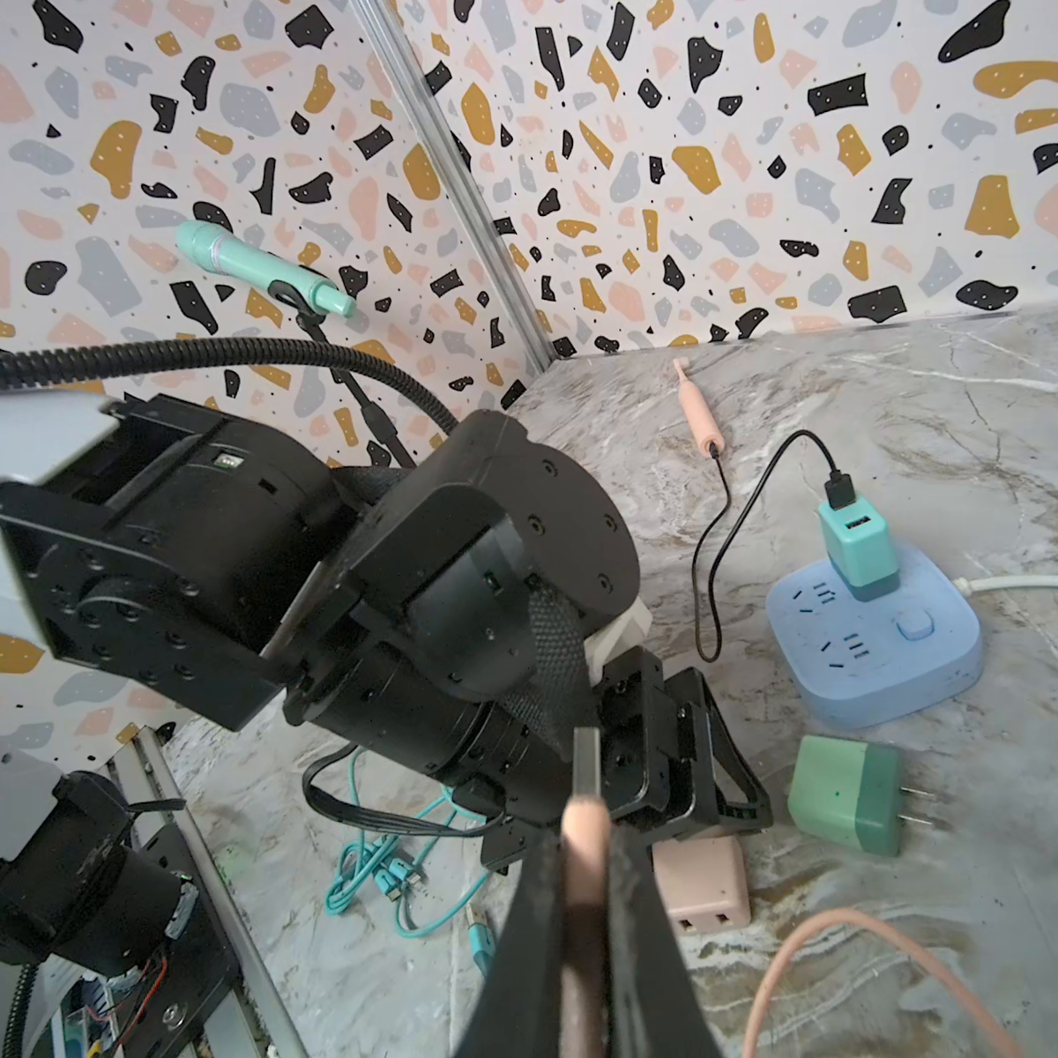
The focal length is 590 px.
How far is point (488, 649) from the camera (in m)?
0.169
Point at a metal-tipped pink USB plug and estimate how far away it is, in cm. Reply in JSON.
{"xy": [583, 759], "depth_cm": 10.8}
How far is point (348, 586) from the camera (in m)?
0.168
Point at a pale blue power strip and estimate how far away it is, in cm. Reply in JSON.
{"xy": [876, 640], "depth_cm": 32.0}
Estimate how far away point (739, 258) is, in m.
0.698
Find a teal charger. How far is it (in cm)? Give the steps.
Pixel: (858, 540)
Endpoints: (846, 504), (876, 598)
Span in pixels = sqrt((876 - 846)^2 + (598 - 504)^2) = 99 px
Physical span ≈ 5.2 cm
Depth = focal length * physical span / span in pixels = 590 * 5.2 / 99 = 31.0 cm
